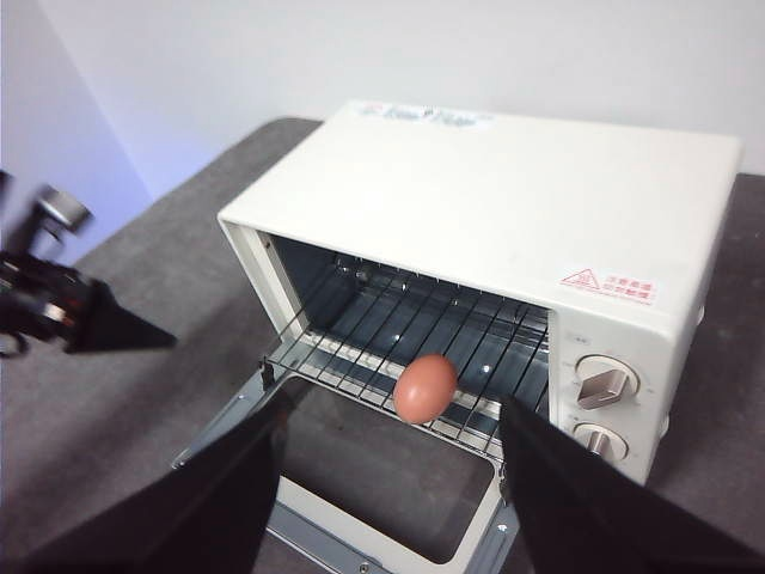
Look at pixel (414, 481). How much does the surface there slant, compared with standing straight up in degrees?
89
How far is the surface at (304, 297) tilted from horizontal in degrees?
86
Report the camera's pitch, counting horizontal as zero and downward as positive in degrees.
42
